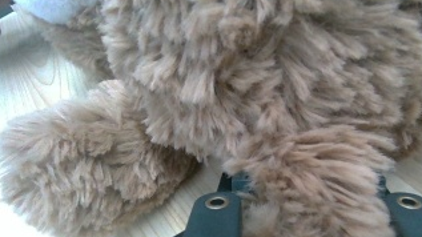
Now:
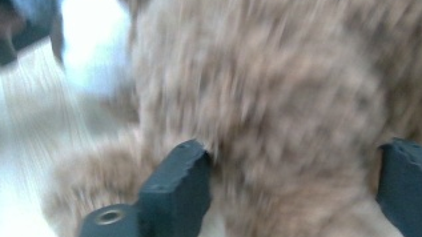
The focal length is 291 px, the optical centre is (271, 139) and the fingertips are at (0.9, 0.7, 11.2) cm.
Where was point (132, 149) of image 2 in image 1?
[108, 107]
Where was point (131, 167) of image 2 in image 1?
[109, 127]
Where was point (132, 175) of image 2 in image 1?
[112, 136]
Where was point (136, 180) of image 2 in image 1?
[118, 141]
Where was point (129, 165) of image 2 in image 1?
[107, 126]
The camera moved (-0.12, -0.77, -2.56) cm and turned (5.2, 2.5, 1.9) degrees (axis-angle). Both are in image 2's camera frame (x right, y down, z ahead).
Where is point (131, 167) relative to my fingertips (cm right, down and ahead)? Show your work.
In image 1: (109, 127)
Lens distortion: small
Corrected for the turn = (109, 127) rotated by (-5.2, -2.5, -1.9) degrees = (92, 159)
Shift in x = 92 − 131 = -39 px
Pixels from centre = 92 − 271 = -179 px
Depth = (focal length × move right − pixels from centre × move ahead) / shift = (291 × (-0.12) − (-179) × (-2.56)) / (-39) = (-34.92 − 458.24) / (-39) = -493.16 / (-39) = 12.6 cm
Right of the camera = (x − centre x) × depth / focal length = (131 − 271) × 12.6 / 291 = -6.1 cm
Down from the camera = (y − centre y) × depth / focal length = (167 − 139) × 12.6 / 291 = 1.2 cm
From the fingertips = (right, down, depth) − fingertips = (-6.1, 1.2, 12.6) − (0.9, 0.7, 11.2) = (-7.0, 0.5, 1.4) cm
Between the fingers? no
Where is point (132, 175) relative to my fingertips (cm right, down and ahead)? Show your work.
In image 1: (112, 136)
Lens distortion: small
Corrected for the turn = (112, 136) rotated by (-5.2, -2.5, -1.9) degrees = (95, 168)
Shift in x = 95 − 132 = -37 px
Pixels from centre = 95 − 271 = -176 px
Depth = (focal length × move right − pixels from centre × move ahead) / shift = (291 × (-0.12) − (-176) × (-2.56)) / (-37) = (-34.92 − 450.56) / (-37) = -485.48 / (-37) = 13.1 cm
Right of the camera = (x − centre x) × depth / focal length = (132 − 271) × 13.1 / 291 = -6.3 cm
Down from the camera = (y − centre y) × depth / focal length = (175 − 139) × 13.1 / 291 = 1.6 cm
From the fingertips = (right, down, depth) − fingertips = (-6.3, 1.6, 13.1) − (0.9, 0.7, 11.2) = (-7.2, 0.9, 1.9) cm
Between the fingers? no
